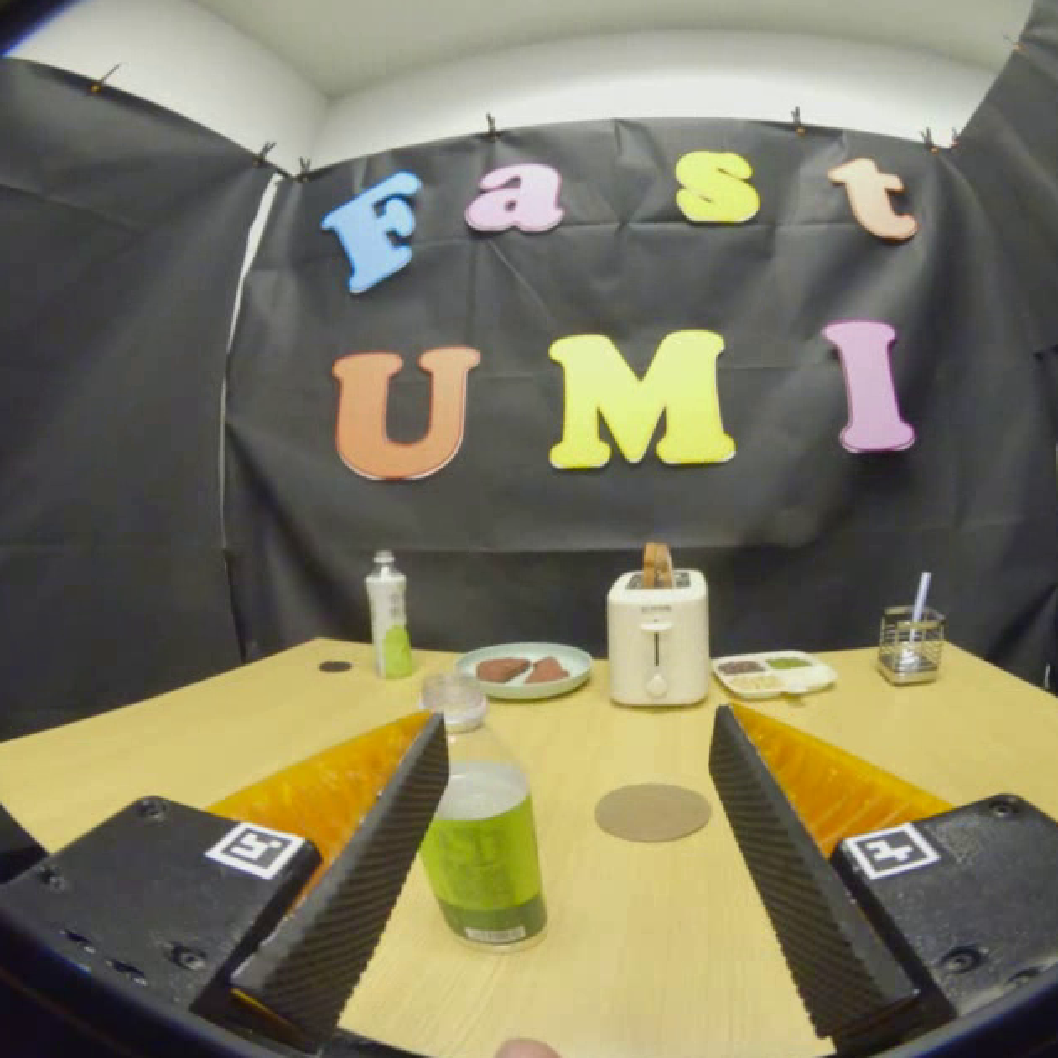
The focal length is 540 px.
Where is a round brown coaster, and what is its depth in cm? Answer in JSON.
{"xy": [653, 812], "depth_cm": 36.0}
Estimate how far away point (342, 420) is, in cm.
99.8
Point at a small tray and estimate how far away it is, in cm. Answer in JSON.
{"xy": [775, 673], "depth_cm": 65.8}
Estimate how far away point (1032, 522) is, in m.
0.833
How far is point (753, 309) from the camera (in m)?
0.938
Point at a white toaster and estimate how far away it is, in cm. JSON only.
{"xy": [658, 637], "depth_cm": 60.7}
